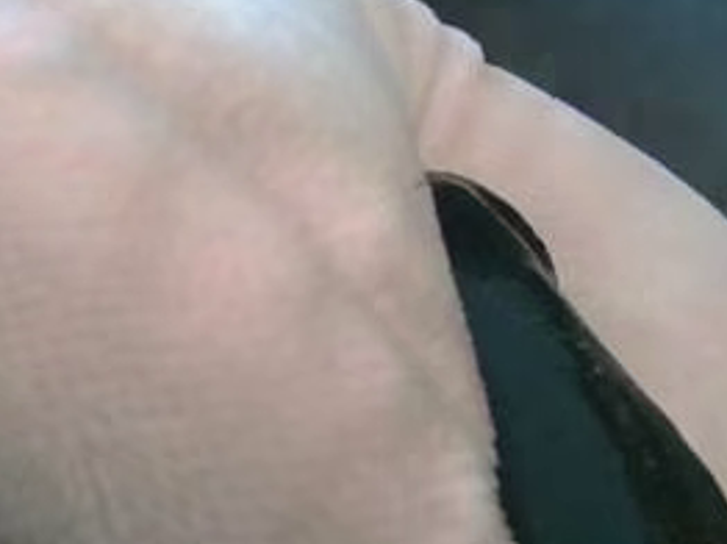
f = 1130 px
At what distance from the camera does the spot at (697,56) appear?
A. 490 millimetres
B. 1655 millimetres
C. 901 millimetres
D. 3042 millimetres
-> A. 490 millimetres
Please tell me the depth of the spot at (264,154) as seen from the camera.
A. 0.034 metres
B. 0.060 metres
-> B. 0.060 metres
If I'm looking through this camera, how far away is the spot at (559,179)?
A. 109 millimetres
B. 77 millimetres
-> A. 109 millimetres
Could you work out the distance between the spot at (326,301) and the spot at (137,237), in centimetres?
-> 1.0 centimetres.
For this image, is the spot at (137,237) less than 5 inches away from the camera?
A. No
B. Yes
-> B. Yes
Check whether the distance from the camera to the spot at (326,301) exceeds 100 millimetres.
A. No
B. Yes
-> A. No
